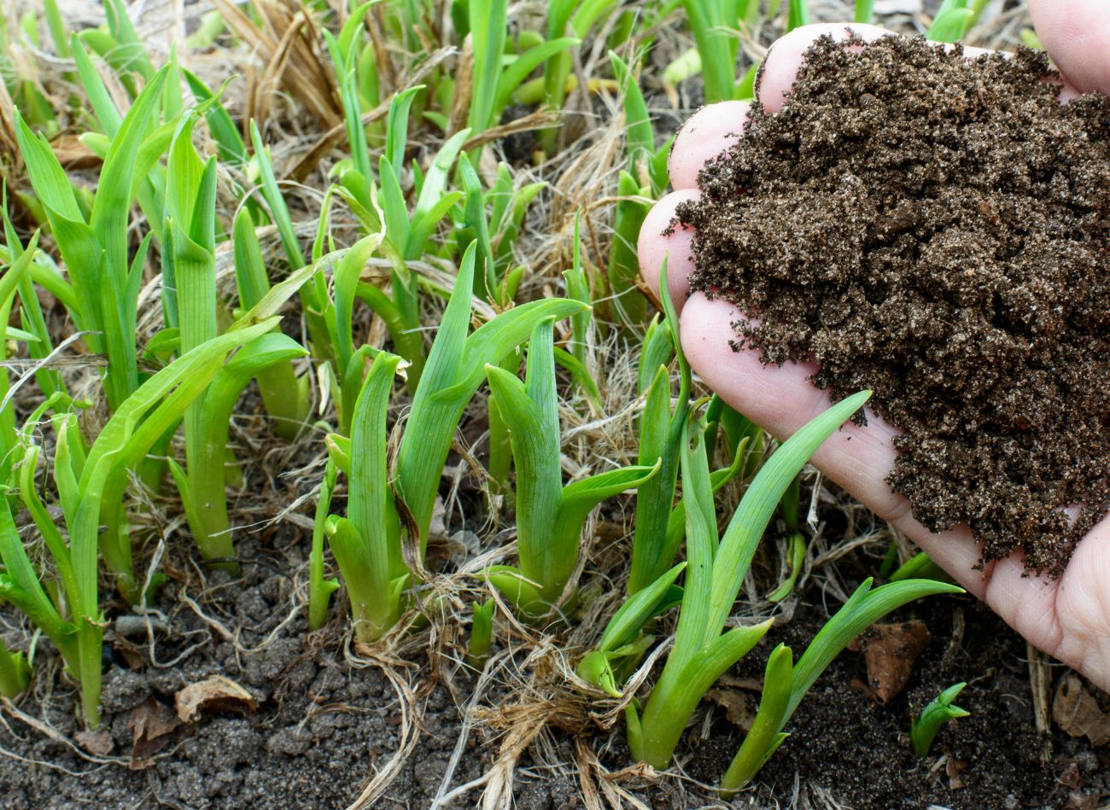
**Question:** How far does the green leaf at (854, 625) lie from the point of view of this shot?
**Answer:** about 28.2 cm

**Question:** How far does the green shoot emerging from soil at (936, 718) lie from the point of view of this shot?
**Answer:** about 30.1 cm

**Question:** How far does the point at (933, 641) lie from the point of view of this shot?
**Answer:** about 33.2 cm

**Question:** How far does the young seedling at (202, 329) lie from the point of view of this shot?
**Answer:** about 30.0 cm

